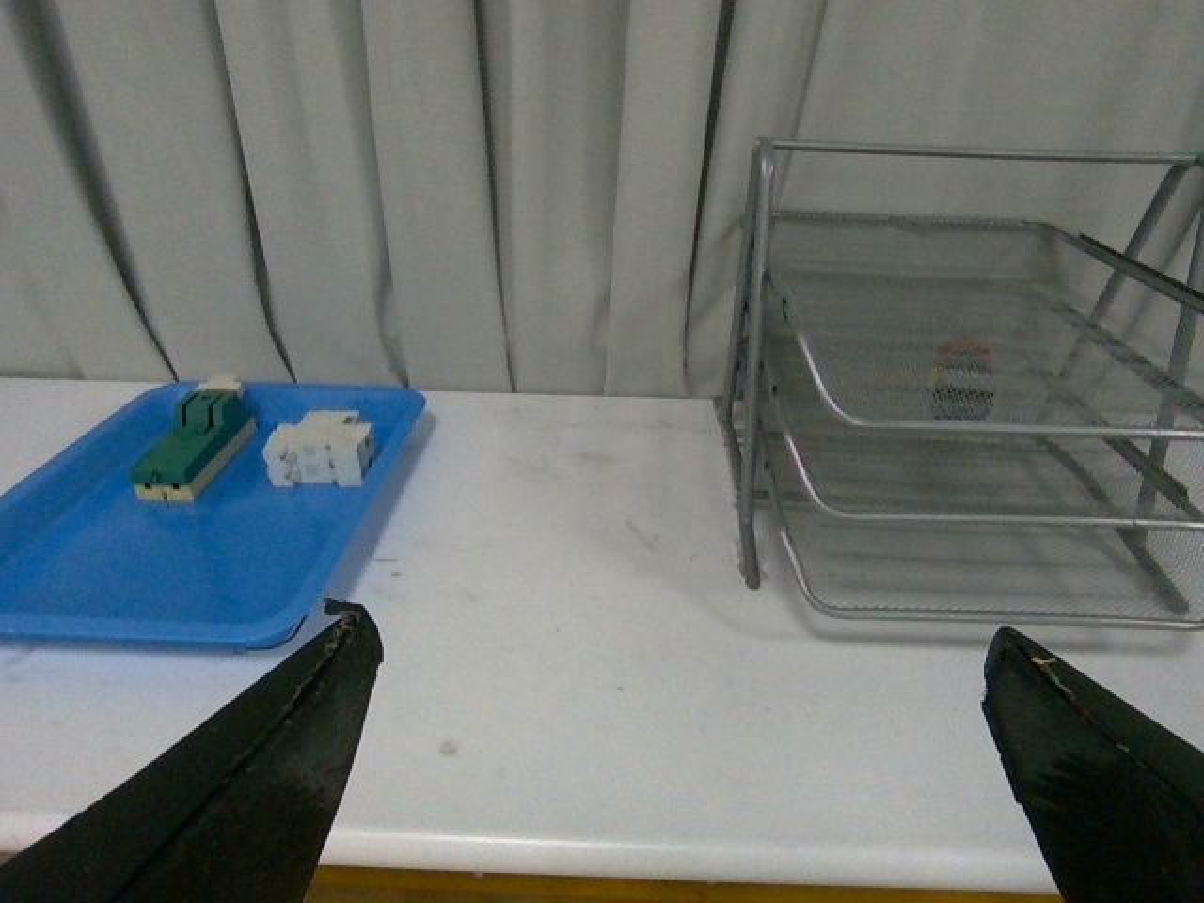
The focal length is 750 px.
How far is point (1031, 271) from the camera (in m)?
0.654
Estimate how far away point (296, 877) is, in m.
0.081
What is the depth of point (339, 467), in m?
0.591
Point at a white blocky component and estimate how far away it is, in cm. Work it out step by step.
Position in the image: (320, 454)
Opposite edges: (264, 448), (375, 448)
Size in the image = 375 - 264 = 111 px
Real size ≈ 8.4 cm
Distance from the camera = focal length * real size / size in the image = 750 * 8.4 / 111 = 56.8 cm
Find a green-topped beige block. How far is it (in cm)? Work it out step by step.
Position in the image: (190, 444)
Opposite edges: (147, 500), (240, 389)
Size in the image = sqrt((240 - 147)^2 + (500 - 389)^2) = 145 px
Real size ≈ 12.1 cm
Distance from the camera = focal length * real size / size in the image = 750 * 12.1 / 145 = 62.6 cm
